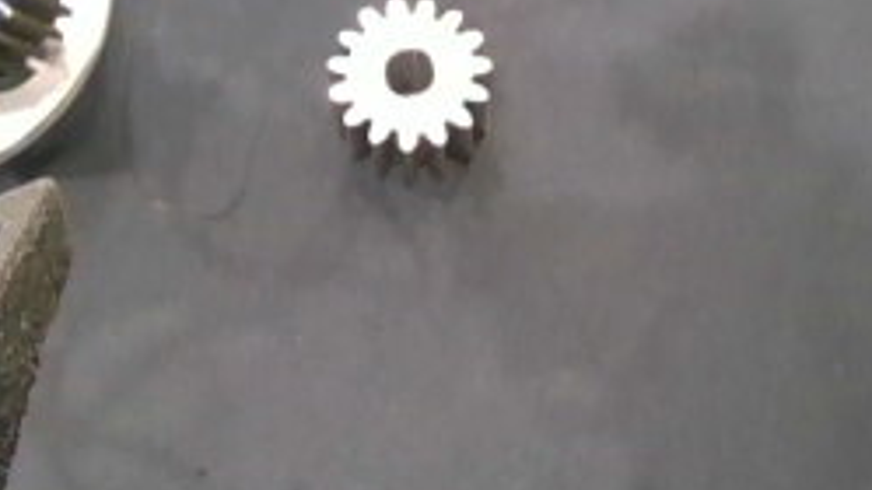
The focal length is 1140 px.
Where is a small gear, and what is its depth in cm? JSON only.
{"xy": [411, 71], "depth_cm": 35.7}
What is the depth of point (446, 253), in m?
0.364
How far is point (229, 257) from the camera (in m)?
0.368
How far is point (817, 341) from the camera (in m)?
0.352
